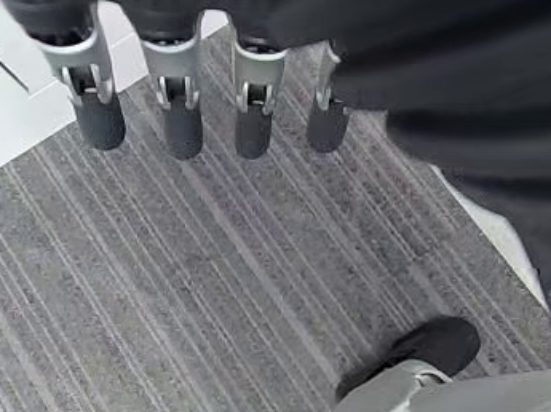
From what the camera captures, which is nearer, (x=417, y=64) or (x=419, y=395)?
(x=417, y=64)

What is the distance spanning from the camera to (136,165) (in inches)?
26.14

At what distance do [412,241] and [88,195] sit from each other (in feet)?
1.428

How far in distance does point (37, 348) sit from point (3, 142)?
26.7 cm

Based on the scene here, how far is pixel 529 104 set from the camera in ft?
0.196

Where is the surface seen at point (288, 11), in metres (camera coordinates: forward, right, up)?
(0.066, 0.002, 0.027)

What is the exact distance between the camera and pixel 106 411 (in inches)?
23.93

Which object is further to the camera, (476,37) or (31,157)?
(31,157)

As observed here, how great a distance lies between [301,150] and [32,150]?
14.39 inches

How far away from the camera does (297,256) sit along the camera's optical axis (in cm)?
63.0

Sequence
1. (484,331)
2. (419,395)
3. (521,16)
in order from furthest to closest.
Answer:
(484,331) → (419,395) → (521,16)

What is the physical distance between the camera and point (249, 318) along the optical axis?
0.618 meters

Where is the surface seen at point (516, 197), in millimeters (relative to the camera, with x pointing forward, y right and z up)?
(70, 36, 1)

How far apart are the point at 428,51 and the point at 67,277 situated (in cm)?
65.8

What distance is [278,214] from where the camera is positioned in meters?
0.642

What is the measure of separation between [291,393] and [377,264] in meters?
0.194

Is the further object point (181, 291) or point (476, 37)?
point (181, 291)

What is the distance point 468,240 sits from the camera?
2.030 feet

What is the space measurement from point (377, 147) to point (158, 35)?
0.550 m

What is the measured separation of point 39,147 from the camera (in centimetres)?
67.6

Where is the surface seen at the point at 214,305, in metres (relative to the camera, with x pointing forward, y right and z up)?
(0.624, -0.076, -0.128)

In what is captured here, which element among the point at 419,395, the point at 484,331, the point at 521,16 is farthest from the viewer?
the point at 484,331

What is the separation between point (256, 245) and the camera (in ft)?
2.086
